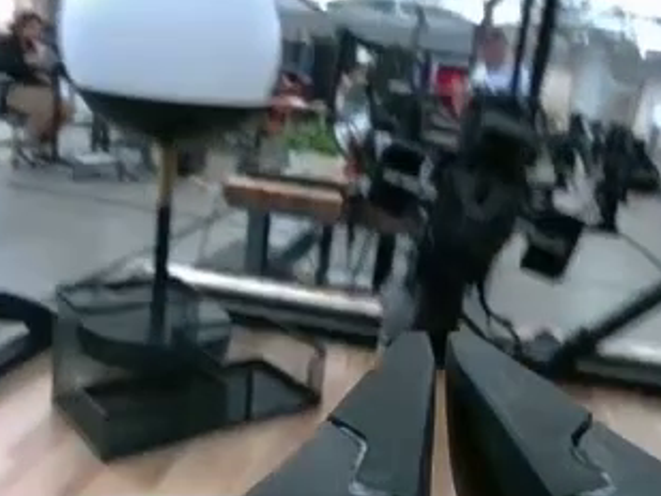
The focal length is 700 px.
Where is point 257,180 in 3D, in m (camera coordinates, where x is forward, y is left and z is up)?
(1.981, 0.200, 0.190)

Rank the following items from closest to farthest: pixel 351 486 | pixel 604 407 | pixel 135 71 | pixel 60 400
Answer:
pixel 351 486, pixel 60 400, pixel 135 71, pixel 604 407

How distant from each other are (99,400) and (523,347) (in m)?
0.462

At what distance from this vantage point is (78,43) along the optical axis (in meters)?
0.617

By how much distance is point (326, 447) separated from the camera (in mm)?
69

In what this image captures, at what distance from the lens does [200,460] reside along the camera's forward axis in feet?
1.738

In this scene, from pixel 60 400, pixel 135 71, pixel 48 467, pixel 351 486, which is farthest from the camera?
pixel 135 71

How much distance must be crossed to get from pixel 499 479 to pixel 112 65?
59.8 centimetres

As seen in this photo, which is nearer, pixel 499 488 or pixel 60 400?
pixel 499 488

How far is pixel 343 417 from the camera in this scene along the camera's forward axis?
0.248ft

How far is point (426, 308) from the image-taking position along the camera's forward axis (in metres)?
0.791

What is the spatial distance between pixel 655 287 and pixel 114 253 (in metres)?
3.634

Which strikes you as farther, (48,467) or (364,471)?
(48,467)

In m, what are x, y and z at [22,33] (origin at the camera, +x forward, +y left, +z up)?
(4.822, 2.061, 1.448)

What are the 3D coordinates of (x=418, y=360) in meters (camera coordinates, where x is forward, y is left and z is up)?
(0.092, -0.012, -0.015)

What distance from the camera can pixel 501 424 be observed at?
0.073 meters

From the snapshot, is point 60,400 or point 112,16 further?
point 112,16

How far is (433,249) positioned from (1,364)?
436mm

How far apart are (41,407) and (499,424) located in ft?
1.905

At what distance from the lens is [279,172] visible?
2.150 metres

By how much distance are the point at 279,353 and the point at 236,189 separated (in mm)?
1208

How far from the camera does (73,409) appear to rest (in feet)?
1.807

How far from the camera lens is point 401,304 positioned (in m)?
0.860
